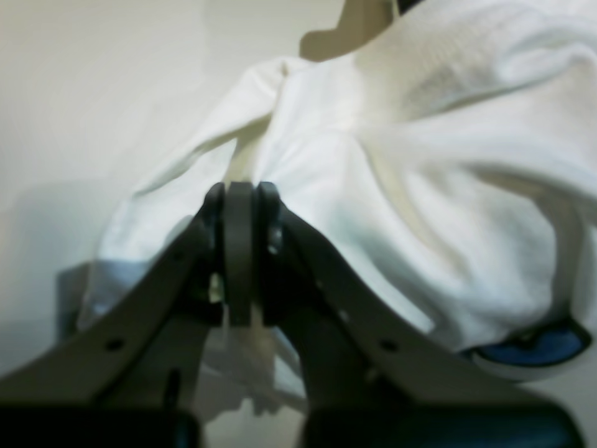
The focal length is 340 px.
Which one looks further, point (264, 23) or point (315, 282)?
point (264, 23)

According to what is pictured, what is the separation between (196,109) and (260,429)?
182mm

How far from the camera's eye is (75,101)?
0.507 ft

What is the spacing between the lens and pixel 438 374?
5.4cm

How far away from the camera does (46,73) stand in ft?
0.491

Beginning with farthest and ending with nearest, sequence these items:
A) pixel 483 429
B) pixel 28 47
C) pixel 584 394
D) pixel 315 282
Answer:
pixel 584 394 > pixel 28 47 > pixel 315 282 > pixel 483 429

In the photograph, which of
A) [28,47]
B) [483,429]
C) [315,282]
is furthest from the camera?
[28,47]

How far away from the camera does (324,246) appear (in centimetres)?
8.8

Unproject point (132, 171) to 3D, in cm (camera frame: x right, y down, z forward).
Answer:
(-8.4, -2.7, 16.5)

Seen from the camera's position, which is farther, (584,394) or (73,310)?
(584,394)

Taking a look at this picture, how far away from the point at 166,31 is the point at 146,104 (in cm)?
4.0

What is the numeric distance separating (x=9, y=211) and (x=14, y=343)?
0.204 feet

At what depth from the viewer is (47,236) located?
0.501 feet

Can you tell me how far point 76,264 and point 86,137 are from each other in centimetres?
6.2

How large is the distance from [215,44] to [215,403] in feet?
0.641

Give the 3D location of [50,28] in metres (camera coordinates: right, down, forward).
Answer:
(-0.116, -0.092, 0.149)

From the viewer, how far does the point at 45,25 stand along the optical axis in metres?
0.148

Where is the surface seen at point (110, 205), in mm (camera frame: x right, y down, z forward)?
(-94, -9, 162)

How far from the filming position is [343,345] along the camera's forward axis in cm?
6.4

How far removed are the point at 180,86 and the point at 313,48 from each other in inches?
3.14

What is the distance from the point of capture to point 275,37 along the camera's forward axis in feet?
0.627

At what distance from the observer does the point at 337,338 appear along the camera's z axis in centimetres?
6.6
